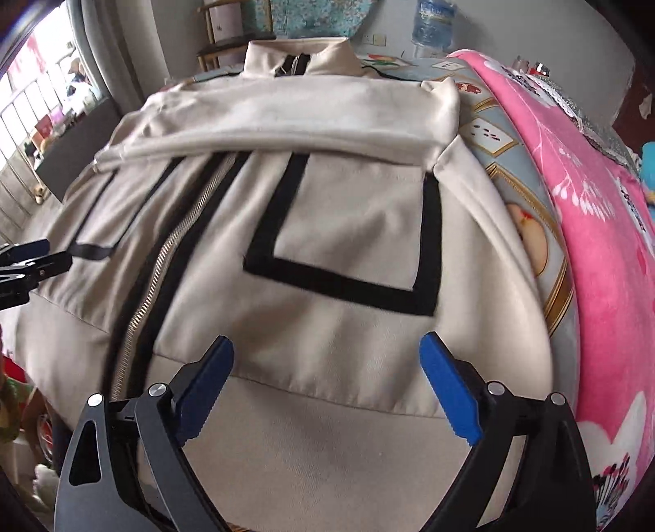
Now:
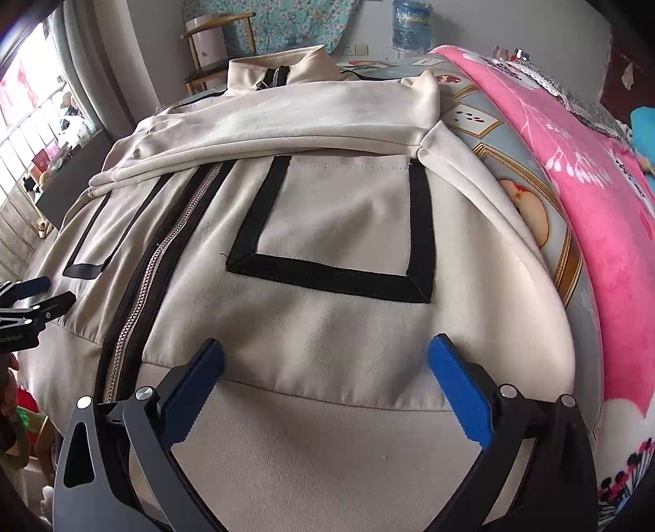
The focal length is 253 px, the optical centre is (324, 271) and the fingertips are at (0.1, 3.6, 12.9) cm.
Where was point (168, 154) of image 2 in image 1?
[182, 137]
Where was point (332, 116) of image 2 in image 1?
[352, 118]
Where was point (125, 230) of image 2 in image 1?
[135, 213]
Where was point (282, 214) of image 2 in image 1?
[299, 217]
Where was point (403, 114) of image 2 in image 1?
[423, 124]
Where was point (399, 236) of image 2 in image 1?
[409, 251]
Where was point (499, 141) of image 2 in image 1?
[512, 162]
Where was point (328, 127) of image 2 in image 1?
[348, 131]
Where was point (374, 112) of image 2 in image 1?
[393, 118]
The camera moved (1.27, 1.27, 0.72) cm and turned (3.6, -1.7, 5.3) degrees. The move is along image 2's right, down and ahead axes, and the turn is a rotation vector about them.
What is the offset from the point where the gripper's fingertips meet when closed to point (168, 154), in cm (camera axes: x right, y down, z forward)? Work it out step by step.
In image 1: (182, 137)
Lens distortion: too large to triangulate
Depth by eye ≈ 20.6 cm
Right of the camera ≈ -16.2 cm
Down from the camera ≈ -12.2 cm
Offset = (right, down, depth) - fingertips = (-16.2, -12.2, 20.6) - (0.1, 3.6, 12.9) = (-16.3, -15.8, 7.7) cm
If I closed now, would that point be between the fingertips? no
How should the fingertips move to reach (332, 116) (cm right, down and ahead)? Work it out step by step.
In image 1: (352, 118)
Lens distortion: significant, but it mostly cancels in the depth
Corrected for the turn = (352, 118) rotated by (-3.6, 1.7, -5.3) degrees = (345, 136)
Shift in y = 136 - 116 = 20 px
Pixels from centre = 136 - 271 = -135 px
Depth = (focal length × move down - pixels from centre × move ahead) / shift = (253 × 1.27 - (-135) × 0.72) / 20 = (321.31 - (-97.2)) / 20 = 418.51 / 20 = 20.9 cm
Right of the camera ≈ 0.8 cm
Down from the camera ≈ -14.7 cm
Offset = (right, down, depth) - fingertips = (0.8, -14.7, 20.9) - (0.1, 3.6, 12.9) = (0.7, -18.3, 8.0) cm
If I closed now, would that point be between the fingertips? no
